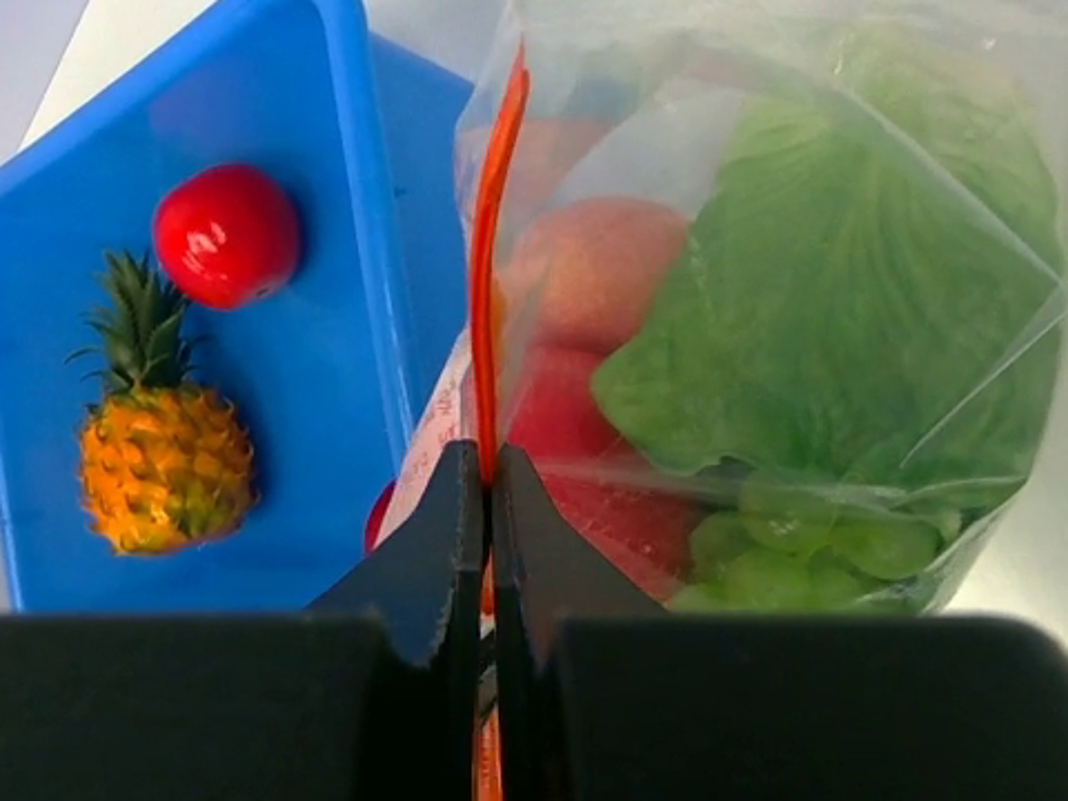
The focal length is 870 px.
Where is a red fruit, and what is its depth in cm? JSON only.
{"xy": [225, 230], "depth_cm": 47.0}
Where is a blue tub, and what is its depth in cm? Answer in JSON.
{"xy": [279, 81], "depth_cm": 40.4}
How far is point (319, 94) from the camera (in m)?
0.422
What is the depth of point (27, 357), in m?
0.556
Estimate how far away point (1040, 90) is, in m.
0.278
